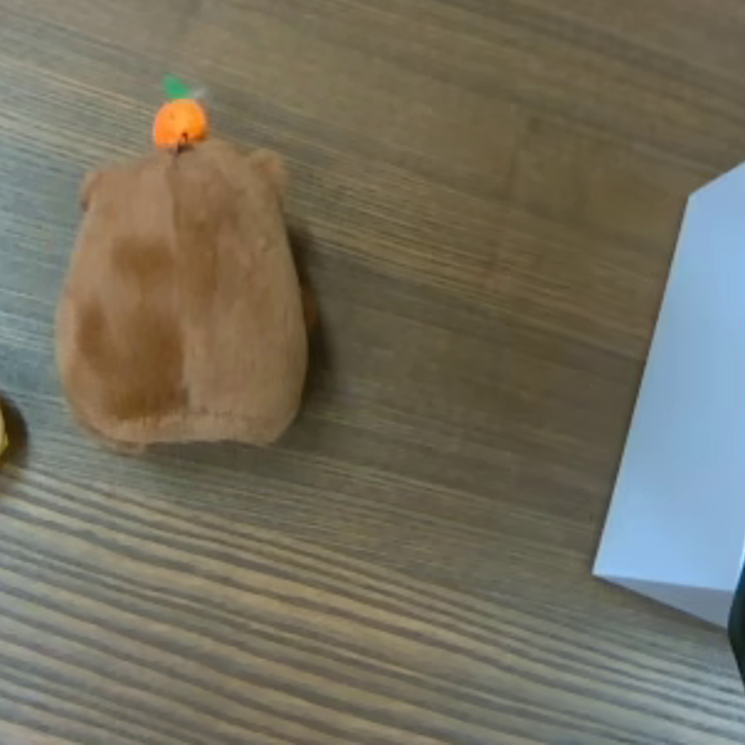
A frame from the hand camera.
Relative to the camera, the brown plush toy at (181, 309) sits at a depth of 24.8 centimetres.
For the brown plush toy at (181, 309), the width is 7.6 centimetres.
